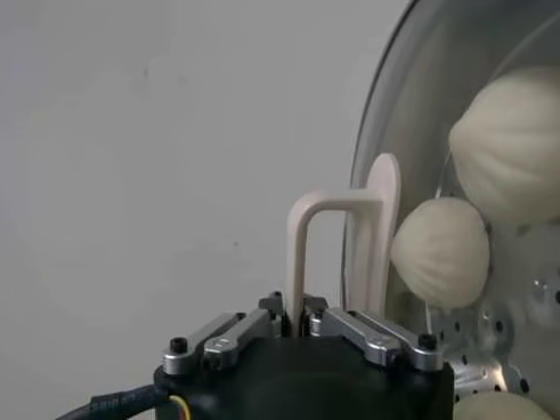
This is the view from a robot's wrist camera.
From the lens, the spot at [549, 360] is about 19 centimeters away.
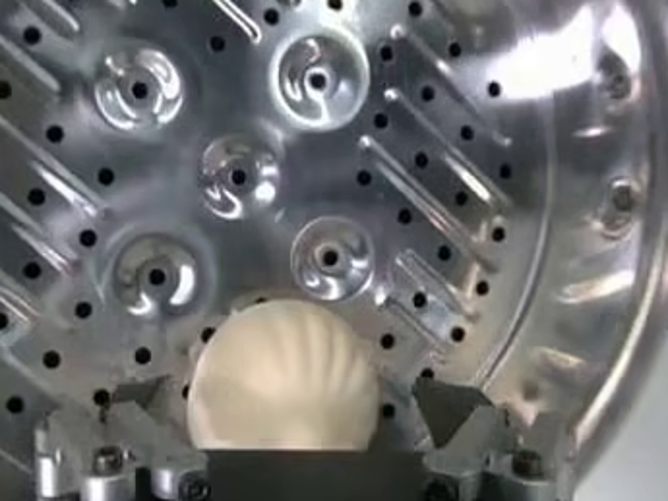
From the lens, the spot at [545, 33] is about 27 centimeters away.
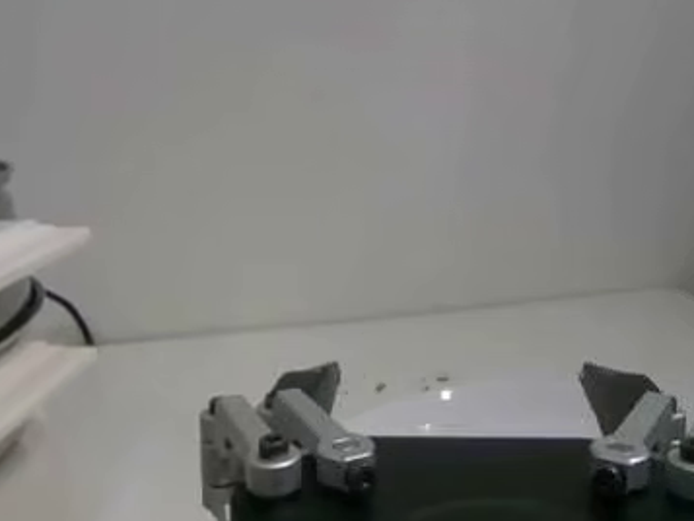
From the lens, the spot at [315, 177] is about 65 centimeters away.
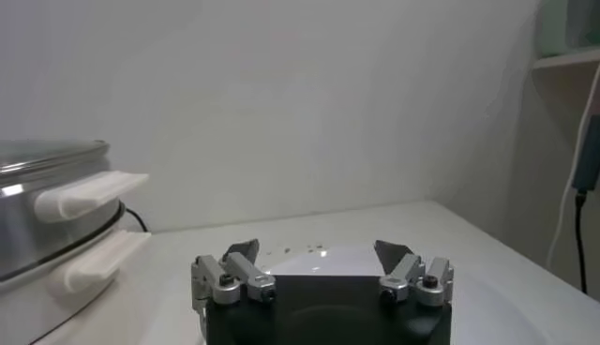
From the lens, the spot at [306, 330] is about 12 centimeters away.
